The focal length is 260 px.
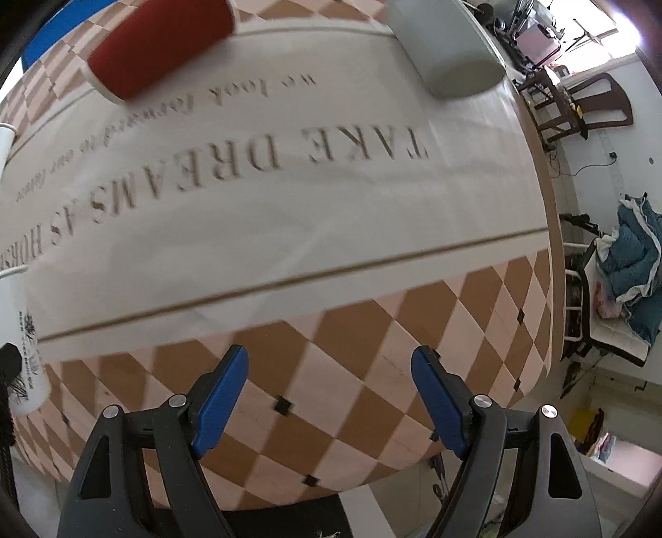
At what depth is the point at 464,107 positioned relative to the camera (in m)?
0.181

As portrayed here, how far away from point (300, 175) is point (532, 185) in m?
0.257

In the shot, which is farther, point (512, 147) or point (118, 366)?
point (512, 147)

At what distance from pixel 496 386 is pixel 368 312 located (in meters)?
0.173

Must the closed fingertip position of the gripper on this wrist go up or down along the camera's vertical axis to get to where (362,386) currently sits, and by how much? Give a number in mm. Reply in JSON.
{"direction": "down", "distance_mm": 39}

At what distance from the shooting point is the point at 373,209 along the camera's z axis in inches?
6.54

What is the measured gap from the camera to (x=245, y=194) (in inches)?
5.83

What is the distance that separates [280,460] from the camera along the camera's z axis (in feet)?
0.532

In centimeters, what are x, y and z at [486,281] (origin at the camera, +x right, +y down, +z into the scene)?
(13.6, 0.0, 19.2)

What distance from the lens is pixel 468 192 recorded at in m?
0.183

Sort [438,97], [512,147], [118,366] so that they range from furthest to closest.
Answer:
1. [512,147]
2. [438,97]
3. [118,366]

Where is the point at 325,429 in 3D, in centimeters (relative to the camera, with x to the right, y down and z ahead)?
(-0.2, 11.0, 16.8)

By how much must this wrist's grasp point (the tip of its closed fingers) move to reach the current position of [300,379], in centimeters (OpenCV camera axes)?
(-2.0, 2.9, 3.3)

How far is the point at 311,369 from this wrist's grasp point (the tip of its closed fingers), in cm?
4.3

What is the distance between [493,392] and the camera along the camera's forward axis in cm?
20.5

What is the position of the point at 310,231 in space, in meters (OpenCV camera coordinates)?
(-0.011, -0.031, 0.158)

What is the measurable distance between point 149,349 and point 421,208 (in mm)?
218

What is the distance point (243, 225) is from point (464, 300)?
0.575 feet

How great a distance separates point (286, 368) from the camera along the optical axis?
160mm

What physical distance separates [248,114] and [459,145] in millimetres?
174

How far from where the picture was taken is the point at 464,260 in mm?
185

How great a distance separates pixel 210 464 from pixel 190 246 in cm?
17.0

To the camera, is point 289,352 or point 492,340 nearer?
point 289,352

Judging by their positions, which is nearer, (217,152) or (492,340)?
(217,152)

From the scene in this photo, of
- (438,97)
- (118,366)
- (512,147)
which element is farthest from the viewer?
(512,147)

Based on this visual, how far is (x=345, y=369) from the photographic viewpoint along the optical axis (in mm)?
168

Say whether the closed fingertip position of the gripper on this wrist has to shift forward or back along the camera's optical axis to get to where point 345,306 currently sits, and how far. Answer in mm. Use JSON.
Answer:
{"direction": "forward", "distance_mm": 37}
